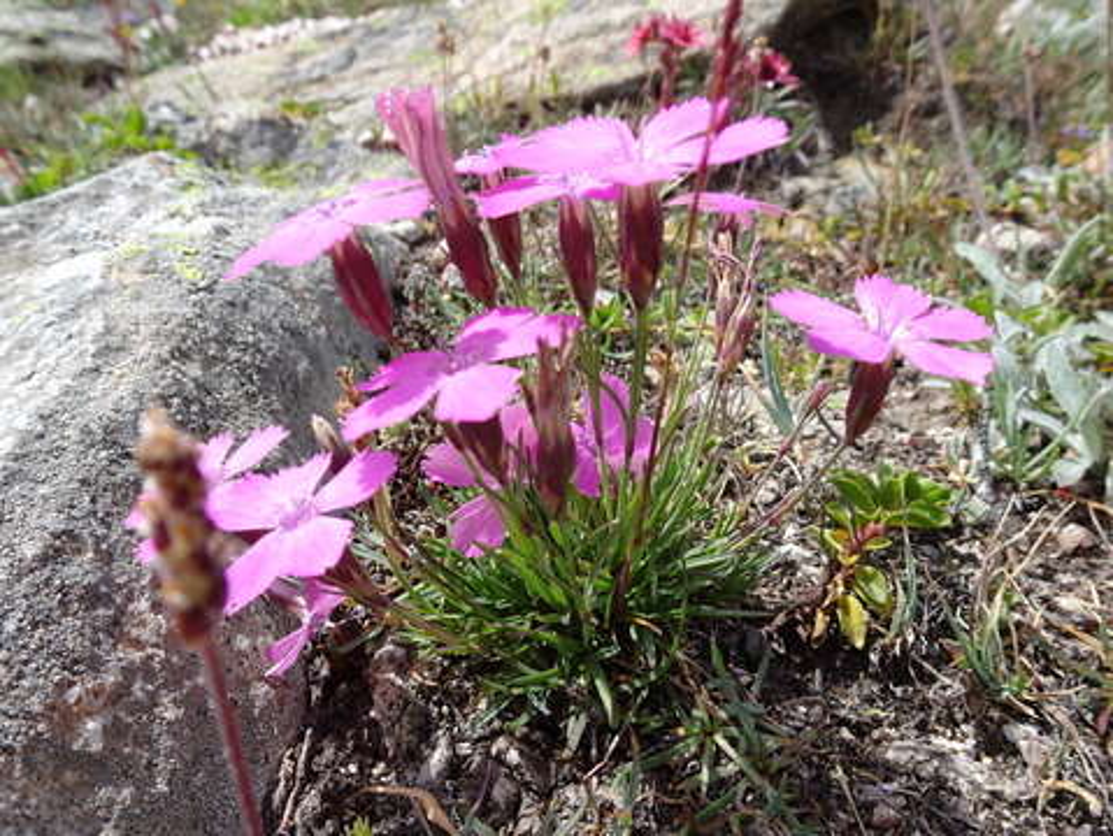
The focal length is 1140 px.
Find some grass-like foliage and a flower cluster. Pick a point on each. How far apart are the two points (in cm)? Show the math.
Grass-like foliage: at (598, 581), depth ~ 15.3 cm
Flower cluster: at (491, 354), depth ~ 11.8 cm
Offset across the image ~ 3.1 cm
Depth offset = 15.3 - 11.8 = 3.5 cm
Total distance = sqrt(offset across the image**2 + depth offset**2) = sqrt(3.1**2 + 3.5**2) = 4.7 cm
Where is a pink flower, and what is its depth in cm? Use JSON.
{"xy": [644, 149], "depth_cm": 12.7}
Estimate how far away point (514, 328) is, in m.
0.12
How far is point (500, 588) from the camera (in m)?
0.16
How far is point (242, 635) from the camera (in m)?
0.15
